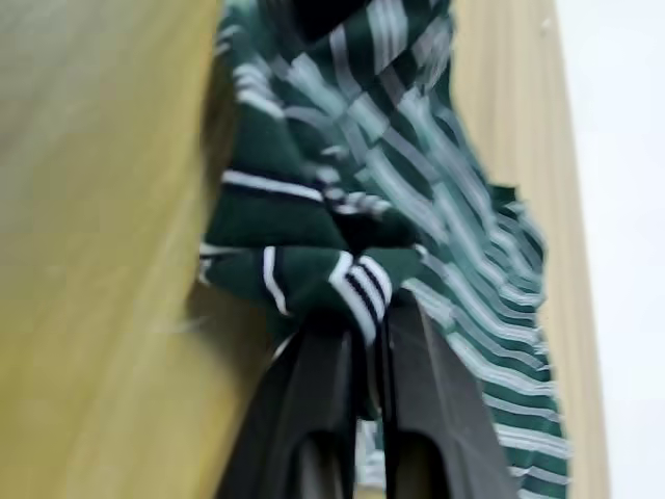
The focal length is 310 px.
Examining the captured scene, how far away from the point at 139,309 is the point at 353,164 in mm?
107

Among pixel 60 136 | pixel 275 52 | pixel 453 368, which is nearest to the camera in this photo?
pixel 453 368

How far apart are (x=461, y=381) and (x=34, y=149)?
12.8 cm

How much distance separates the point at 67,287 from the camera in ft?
0.302

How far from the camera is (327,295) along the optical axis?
72 millimetres

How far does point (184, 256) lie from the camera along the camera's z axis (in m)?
0.115

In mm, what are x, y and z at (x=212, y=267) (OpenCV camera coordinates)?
(-43, 1, 109)

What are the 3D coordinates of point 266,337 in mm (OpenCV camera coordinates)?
(-29, 29, 129)

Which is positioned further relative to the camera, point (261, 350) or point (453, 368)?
point (261, 350)

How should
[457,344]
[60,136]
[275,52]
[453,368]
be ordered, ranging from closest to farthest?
[453,368] → [60,136] → [275,52] → [457,344]

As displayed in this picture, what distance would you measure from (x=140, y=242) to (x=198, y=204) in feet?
0.084

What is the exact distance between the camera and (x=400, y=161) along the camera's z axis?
186 millimetres

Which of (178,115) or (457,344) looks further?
(457,344)

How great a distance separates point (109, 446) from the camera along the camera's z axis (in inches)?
3.74

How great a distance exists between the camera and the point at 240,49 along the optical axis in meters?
0.130

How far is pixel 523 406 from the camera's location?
0.252 m

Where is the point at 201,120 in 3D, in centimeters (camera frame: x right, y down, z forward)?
(-5.6, -5.9, 12.8)

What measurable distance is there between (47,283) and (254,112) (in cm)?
8.4

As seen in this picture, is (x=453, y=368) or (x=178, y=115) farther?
(x=178, y=115)

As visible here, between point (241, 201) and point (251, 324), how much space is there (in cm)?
5.0

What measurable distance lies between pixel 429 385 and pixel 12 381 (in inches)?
4.18

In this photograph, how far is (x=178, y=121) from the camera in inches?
4.76

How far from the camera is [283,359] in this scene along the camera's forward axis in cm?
6.7
